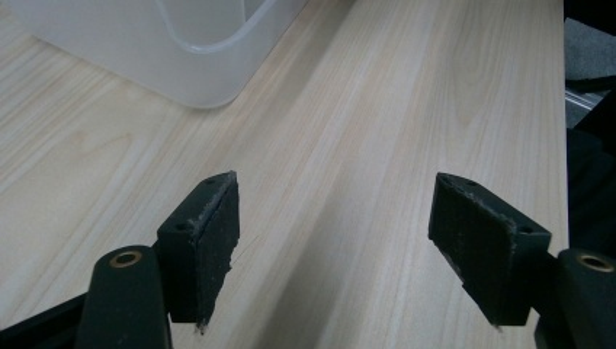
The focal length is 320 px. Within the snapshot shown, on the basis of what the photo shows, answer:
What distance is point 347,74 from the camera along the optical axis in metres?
0.203

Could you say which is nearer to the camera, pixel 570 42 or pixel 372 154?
pixel 372 154

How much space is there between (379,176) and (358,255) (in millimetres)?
45

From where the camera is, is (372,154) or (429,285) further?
(372,154)

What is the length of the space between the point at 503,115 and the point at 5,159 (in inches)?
10.91

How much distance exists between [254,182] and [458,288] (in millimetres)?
110

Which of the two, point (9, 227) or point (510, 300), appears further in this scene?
point (9, 227)

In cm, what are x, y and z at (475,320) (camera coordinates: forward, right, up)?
(14.2, 7.6, -6.6)

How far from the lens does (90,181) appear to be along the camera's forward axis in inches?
5.81

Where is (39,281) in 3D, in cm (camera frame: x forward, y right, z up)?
(12.6, -10.8, -4.3)

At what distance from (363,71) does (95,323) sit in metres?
0.194

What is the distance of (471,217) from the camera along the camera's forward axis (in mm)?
78

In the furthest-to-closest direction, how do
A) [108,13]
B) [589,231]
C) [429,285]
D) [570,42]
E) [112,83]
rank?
[570,42], [589,231], [112,83], [429,285], [108,13]

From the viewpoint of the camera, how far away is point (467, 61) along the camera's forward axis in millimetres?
225

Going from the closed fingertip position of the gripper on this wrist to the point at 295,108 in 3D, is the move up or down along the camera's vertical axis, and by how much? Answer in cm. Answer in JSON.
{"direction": "up", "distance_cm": 4.6}

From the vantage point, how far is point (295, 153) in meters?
0.170

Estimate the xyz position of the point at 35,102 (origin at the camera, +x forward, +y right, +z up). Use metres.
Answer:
(0.162, -0.141, 0.038)

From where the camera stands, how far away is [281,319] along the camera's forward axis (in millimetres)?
132

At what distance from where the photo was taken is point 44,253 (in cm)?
13.1

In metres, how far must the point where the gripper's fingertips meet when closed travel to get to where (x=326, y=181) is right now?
0.052

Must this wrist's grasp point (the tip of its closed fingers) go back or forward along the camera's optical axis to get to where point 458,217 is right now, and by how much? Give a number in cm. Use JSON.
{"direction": "back", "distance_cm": 3.1}

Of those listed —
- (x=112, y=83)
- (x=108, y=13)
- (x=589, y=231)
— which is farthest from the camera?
(x=589, y=231)

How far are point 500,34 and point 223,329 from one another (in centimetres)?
28.1

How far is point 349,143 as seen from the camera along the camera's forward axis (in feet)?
0.584

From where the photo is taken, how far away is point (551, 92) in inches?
8.75

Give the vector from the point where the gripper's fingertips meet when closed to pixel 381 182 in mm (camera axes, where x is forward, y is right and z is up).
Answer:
(56, 30, 3)

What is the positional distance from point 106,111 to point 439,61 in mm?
211
